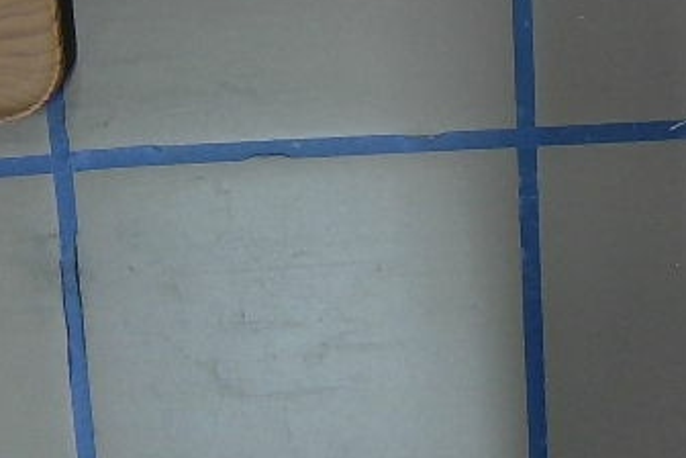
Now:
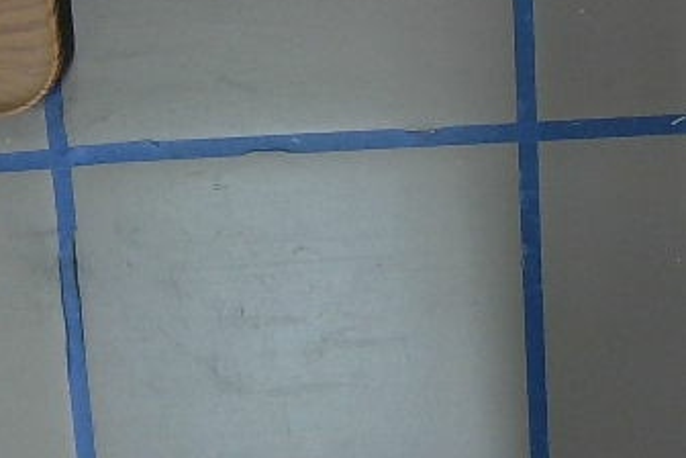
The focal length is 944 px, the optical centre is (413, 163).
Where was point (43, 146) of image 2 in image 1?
[45, 150]
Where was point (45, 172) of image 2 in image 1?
[47, 177]
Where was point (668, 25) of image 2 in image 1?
[667, 31]
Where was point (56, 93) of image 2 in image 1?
[58, 98]
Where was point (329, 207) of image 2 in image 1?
[330, 212]
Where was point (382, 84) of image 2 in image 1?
[382, 90]
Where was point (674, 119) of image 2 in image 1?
[672, 125]
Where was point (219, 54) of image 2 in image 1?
[220, 59]
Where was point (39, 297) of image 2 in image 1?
[41, 301]
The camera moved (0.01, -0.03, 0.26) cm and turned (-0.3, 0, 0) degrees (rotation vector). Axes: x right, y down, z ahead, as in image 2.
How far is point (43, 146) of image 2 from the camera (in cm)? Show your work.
Match in image 1: (45, 150)
Lens distortion: small
Corrected for the turn = (45, 150) rotated by (0.3, 0, 0) degrees = (45, 145)
Disparity in x = 45 - 43 = 2 px, too small to triangulate
Depth by eye ≈ 48.5 cm
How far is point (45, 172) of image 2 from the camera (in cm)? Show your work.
Match in image 1: (47, 177)
Lens distortion: small
Corrected for the turn = (47, 177) rotated by (0.3, 0, 0) degrees = (47, 172)
Disparity in x = 47 - 45 = 2 px, too small to triangulate
Depth by eye ≈ 48.7 cm
